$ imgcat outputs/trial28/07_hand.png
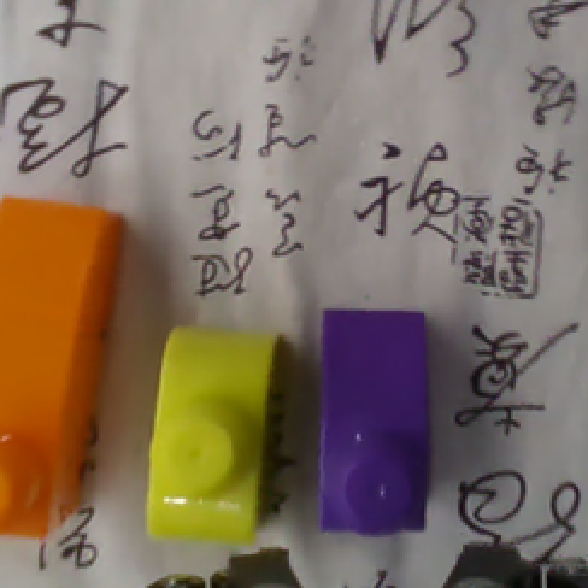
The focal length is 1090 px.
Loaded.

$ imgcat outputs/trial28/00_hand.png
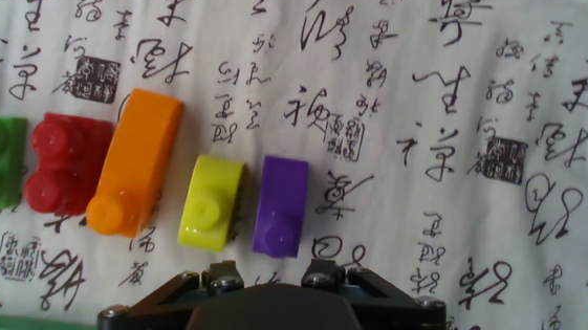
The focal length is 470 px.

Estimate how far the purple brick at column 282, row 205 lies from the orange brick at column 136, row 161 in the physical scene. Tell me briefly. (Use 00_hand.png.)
Best guess: 9.8 centimeters.
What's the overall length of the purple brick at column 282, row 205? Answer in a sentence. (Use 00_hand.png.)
I'd put the purple brick at column 282, row 205 at 6.7 centimeters.
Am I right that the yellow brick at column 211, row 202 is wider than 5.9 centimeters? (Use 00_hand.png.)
No
